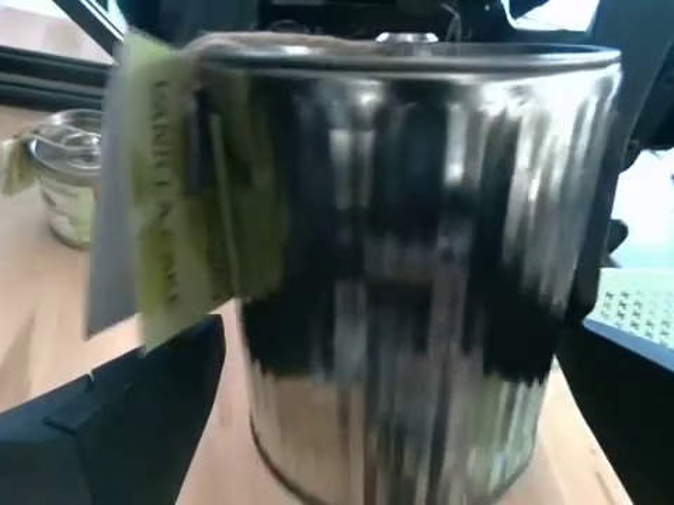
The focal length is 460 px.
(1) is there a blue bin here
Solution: No.
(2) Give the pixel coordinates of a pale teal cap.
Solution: I don't see a pale teal cap.
